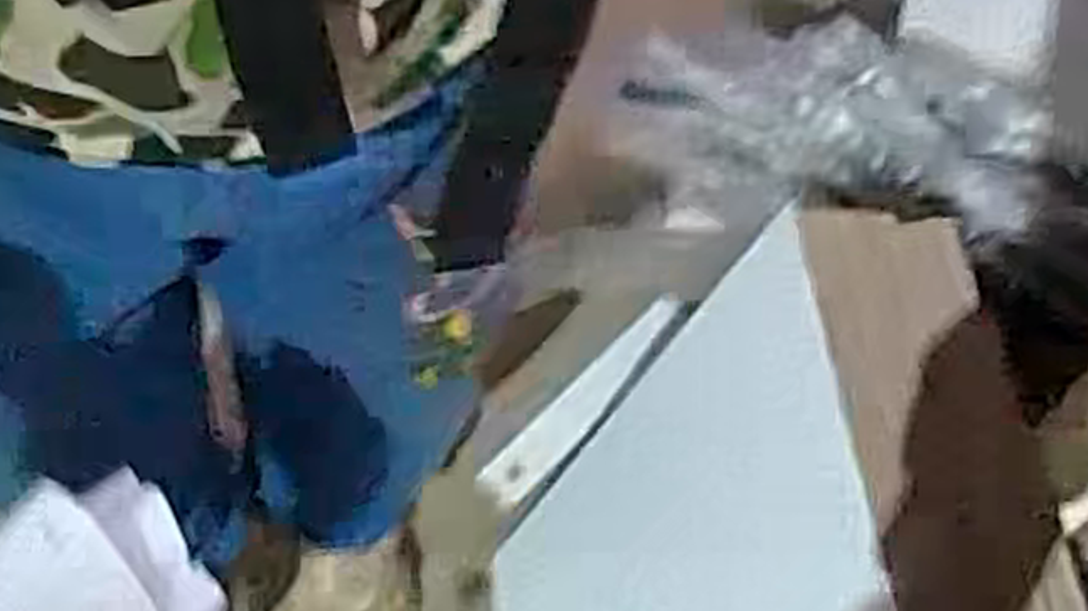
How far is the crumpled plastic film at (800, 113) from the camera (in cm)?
93.3
